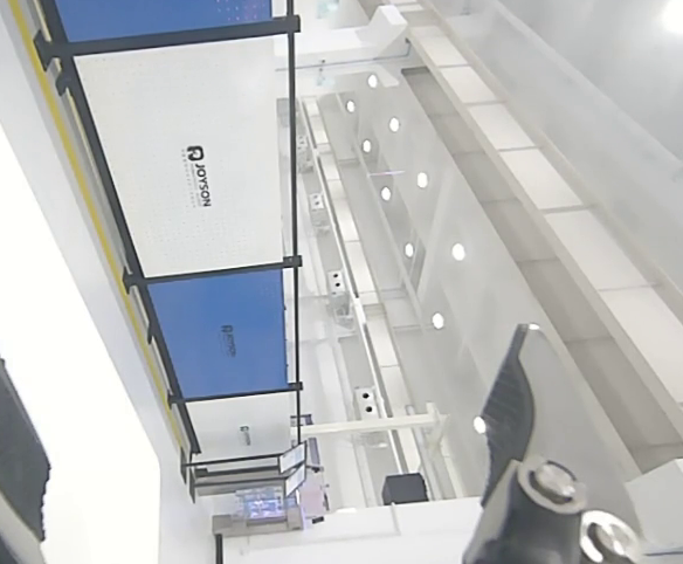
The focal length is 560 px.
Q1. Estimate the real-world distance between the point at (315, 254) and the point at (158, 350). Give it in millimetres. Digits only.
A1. 4219

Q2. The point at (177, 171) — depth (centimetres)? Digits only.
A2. 232.7

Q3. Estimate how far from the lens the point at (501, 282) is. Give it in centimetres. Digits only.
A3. 535.8

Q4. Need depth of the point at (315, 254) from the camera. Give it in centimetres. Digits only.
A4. 717.3

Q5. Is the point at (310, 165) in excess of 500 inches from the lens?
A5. No.

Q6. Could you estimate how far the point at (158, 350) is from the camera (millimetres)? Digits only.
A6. 3098

